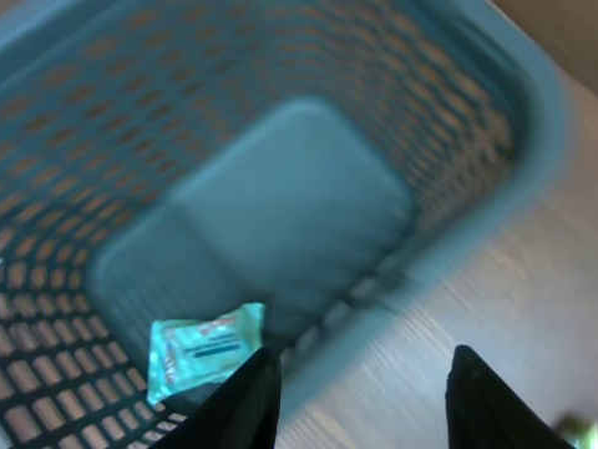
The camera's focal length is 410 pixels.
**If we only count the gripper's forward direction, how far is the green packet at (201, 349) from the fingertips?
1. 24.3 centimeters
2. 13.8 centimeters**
1. 24.3 centimeters

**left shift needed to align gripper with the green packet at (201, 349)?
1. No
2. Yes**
2. Yes

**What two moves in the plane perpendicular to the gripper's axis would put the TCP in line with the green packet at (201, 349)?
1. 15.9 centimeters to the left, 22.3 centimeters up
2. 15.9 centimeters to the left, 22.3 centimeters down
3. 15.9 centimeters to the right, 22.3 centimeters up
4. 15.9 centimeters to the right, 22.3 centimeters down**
2. 15.9 centimeters to the left, 22.3 centimeters down

